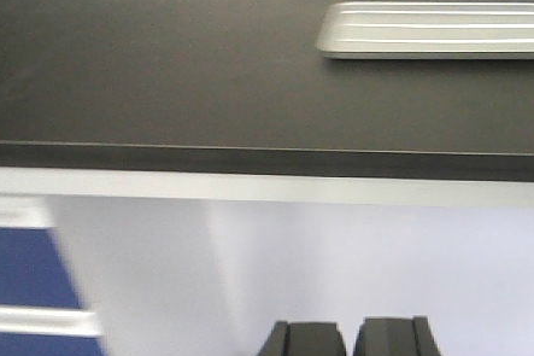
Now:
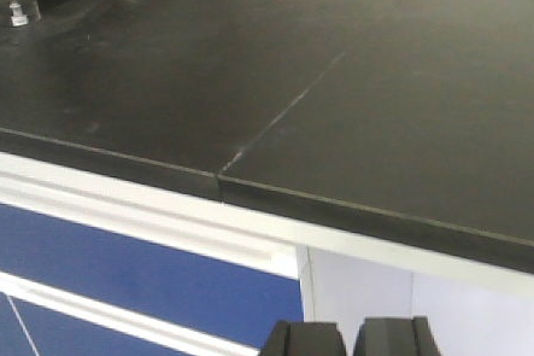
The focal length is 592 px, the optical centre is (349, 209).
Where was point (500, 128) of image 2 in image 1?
[198, 74]
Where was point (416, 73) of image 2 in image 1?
[135, 41]
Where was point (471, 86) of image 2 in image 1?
[182, 46]
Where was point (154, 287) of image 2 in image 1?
out of view
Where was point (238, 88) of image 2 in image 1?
out of view
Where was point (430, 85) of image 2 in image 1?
[146, 49]
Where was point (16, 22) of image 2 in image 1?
out of view
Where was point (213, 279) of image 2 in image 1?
out of view
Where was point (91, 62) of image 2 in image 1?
out of view
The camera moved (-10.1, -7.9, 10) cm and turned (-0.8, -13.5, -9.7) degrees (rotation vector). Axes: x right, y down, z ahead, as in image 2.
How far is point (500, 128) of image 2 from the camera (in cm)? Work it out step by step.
Match in image 1: (198, 74)
Lens distortion: small
Without the rotation = (198, 74) rotated by (0.8, 13.5, 9.7) degrees = (364, 58)
Shift in x = 364 - 500 = -136 px
Pixels from centre = 364 - 349 = 15 px
Depth = (focal length × move right - pixels from centre × move ahead) / shift = (592 × (-10.1) - 15 × 10) / (-136) = (-5979.2 - 150) / (-136) = -6129.2 / (-136) = 45.1 cm
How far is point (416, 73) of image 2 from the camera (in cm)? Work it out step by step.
Match in image 1: (135, 41)
Lens distortion: small
Without the rotation = (135, 41) rotated by (0.8, 13.5, 9.7) degrees = (312, 20)
Shift in x = 312 - 416 = -104 px
Pixels from centre = 312 - 349 = -37 px
Depth = (focal length × move right - pixels from centre × move ahead) / shift = (592 × (-10.1) - (-37) × 10) / (-104) = (-5979.2 - (-370)) / (-104) = -5609.2 / (-104) = 53.9 cm
